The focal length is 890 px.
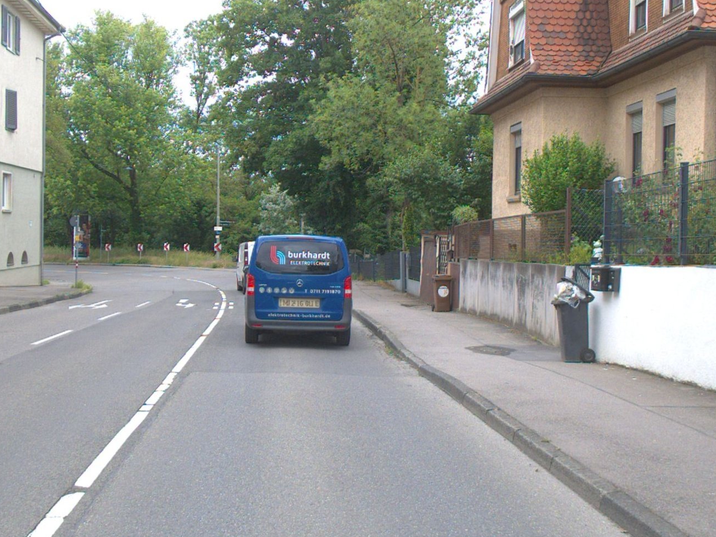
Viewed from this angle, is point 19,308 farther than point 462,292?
Yes

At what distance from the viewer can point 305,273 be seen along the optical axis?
1460 cm

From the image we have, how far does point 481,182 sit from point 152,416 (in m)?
23.1

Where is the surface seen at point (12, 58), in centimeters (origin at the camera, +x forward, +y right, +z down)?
(3366, -1331, -772)

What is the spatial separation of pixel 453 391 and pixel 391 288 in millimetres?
24339

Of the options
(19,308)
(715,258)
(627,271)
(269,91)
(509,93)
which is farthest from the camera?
(269,91)

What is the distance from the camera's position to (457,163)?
29.3 meters

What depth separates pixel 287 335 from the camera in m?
14.8

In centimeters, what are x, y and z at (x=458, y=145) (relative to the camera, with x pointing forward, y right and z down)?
(2918, 324, -381)

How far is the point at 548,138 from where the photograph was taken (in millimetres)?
20186

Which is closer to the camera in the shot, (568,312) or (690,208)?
(690,208)

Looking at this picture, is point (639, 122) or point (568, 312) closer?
point (568, 312)

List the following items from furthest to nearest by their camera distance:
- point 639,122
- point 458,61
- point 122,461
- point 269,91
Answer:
point 269,91 → point 458,61 → point 639,122 → point 122,461

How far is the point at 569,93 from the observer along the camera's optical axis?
20138mm

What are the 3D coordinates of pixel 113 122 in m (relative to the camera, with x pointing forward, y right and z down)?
(66.06, -18.39, -10.46)

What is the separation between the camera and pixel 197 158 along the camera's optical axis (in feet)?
230

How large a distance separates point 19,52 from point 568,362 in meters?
28.7

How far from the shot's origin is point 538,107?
67.7ft

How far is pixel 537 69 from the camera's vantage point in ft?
64.5

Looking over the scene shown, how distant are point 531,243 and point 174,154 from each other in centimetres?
5667

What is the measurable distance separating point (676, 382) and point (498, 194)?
563 inches

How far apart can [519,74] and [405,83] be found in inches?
598

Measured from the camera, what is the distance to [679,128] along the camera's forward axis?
55.0ft
